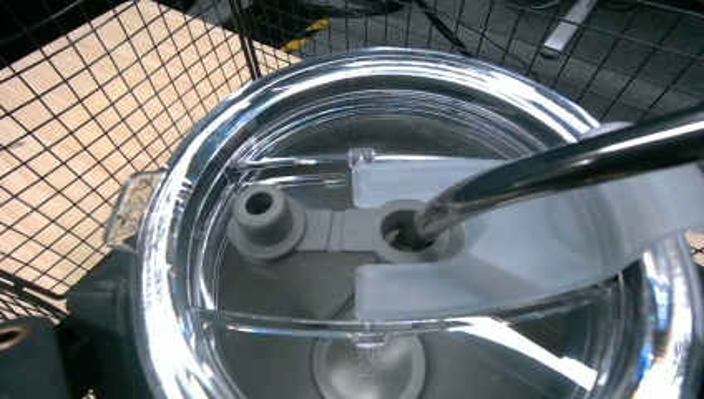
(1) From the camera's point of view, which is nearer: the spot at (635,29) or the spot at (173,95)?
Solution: spot at (173,95)
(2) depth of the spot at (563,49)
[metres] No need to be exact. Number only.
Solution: 1.26
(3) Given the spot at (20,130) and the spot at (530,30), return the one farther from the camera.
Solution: spot at (530,30)
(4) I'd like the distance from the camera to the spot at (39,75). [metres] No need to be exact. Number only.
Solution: 0.36
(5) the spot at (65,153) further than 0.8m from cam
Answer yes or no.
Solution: No
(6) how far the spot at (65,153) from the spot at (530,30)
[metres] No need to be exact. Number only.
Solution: 1.50
